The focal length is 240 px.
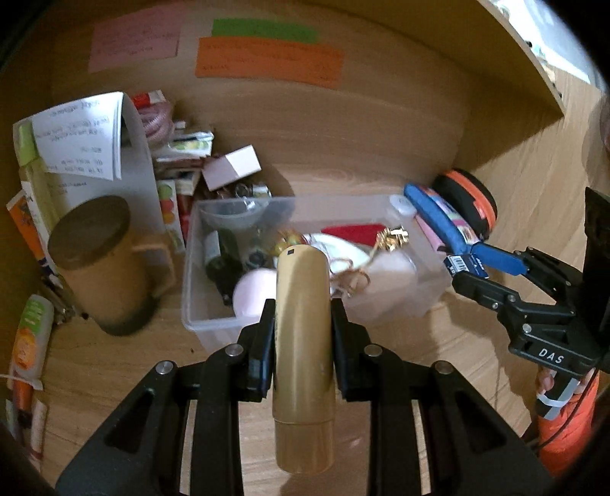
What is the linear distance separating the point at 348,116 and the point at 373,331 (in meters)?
0.316

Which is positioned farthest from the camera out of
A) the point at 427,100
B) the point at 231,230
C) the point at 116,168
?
the point at 427,100

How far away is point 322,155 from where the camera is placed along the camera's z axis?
36.7 centimetres

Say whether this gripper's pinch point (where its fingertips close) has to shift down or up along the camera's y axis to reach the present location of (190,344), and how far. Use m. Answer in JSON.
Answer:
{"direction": "down", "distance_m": 0.060}

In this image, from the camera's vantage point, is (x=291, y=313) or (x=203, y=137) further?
(x=203, y=137)

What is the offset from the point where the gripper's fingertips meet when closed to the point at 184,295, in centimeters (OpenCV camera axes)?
(-8.9, 0.1, 2.4)

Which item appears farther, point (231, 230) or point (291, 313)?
point (231, 230)

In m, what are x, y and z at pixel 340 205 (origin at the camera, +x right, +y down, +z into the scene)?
(0.048, -0.057, 0.313)

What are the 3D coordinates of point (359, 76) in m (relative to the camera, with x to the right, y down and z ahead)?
(0.084, -0.265, 0.286)

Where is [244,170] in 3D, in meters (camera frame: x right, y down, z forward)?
(-0.076, -0.096, 0.275)

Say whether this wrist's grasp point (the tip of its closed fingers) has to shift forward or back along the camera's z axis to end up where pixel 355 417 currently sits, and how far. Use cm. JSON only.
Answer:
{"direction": "forward", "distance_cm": 3.6}

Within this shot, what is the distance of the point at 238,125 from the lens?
0.978ft

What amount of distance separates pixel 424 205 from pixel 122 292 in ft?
1.540

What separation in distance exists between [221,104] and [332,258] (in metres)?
0.258

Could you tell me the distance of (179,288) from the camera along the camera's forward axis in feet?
0.792

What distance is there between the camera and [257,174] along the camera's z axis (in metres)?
0.358

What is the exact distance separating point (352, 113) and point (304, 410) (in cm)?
38.5

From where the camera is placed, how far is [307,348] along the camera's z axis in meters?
0.082

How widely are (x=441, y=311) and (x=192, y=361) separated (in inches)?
12.19

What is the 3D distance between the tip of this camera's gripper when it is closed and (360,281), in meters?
0.105

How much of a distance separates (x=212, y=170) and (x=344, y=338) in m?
0.258

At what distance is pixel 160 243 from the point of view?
0.554 ft

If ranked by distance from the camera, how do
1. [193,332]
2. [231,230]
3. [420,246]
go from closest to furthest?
[193,332] < [420,246] < [231,230]

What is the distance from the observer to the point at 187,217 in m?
0.258

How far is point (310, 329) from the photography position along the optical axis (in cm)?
8.7

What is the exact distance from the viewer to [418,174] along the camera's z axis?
44.2 cm

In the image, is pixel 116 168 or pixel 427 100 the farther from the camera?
pixel 427 100
